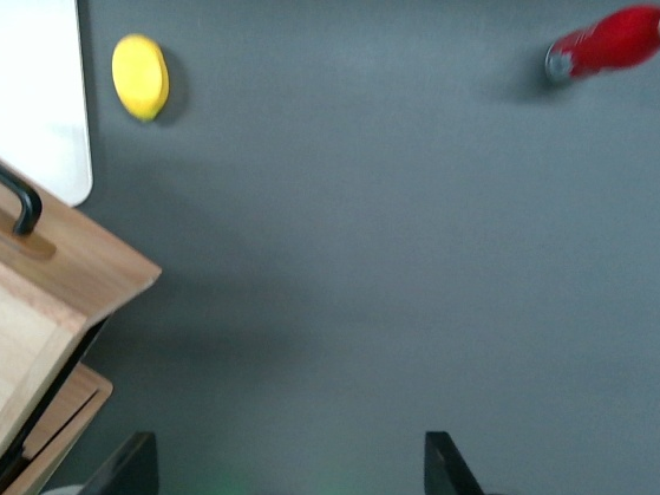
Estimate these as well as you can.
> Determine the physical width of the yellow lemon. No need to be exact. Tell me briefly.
To fit around the yellow lemon, the fingers should spread 57 millimeters.
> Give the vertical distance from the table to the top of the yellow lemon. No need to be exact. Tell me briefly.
The top of the yellow lemon is 38 millimeters above the table.
